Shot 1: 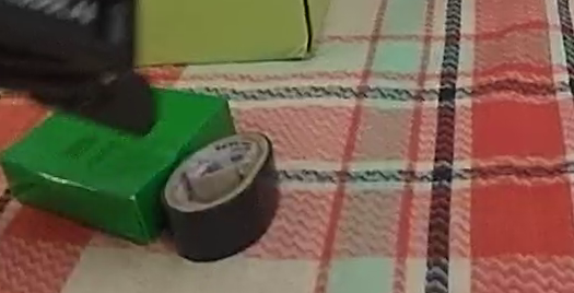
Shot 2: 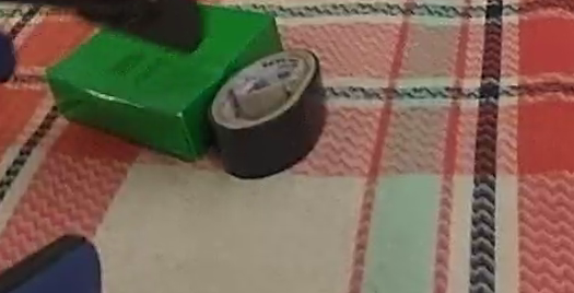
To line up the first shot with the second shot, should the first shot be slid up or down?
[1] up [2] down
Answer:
1
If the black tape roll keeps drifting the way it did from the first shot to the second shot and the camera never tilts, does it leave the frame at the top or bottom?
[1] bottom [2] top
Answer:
2
